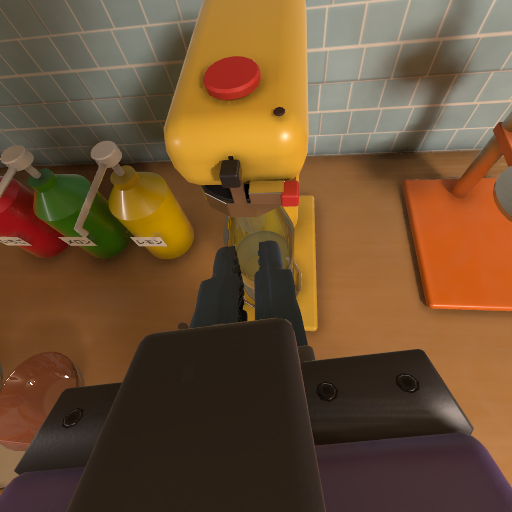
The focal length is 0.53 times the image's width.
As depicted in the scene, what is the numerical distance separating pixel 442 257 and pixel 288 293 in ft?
1.408

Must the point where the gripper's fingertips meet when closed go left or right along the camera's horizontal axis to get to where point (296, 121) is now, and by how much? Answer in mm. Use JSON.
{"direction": "right", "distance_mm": 27}

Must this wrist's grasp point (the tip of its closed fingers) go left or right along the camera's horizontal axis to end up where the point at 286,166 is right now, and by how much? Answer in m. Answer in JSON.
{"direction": "right", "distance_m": 0.022}

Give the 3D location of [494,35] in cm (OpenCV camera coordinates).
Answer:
(31.7, -29.3, 37.3)

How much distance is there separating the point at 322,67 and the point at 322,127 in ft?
0.353

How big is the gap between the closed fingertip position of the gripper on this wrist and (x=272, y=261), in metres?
0.029

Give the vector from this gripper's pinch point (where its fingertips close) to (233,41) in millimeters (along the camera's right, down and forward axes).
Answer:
(-13, -156, 40)

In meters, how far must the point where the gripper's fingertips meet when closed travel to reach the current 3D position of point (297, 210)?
0.326

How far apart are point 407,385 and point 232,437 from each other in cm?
4.4

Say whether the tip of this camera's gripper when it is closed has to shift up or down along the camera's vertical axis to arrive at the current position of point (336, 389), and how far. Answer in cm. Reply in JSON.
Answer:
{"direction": "down", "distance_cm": 2.5}

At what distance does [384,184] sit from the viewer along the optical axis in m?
0.527

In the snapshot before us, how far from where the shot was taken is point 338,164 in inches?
22.11

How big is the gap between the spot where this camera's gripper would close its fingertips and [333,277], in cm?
32.8

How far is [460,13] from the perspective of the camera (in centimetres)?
35.5

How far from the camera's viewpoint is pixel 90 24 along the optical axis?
0.394 m

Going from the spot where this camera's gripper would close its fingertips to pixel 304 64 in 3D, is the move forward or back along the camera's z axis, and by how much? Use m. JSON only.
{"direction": "forward", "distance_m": 0.035}

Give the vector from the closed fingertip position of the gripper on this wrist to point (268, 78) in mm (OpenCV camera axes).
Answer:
(11, -115, 16)

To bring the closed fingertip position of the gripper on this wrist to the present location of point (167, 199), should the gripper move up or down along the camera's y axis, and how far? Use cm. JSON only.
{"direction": "up", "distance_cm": 8.8}

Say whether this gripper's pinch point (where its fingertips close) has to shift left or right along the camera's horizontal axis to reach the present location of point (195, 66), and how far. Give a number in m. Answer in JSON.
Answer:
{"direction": "left", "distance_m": 0.038}

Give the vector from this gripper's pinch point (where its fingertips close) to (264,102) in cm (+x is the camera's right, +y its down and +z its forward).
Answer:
(0.8, -9.5, 0.6)
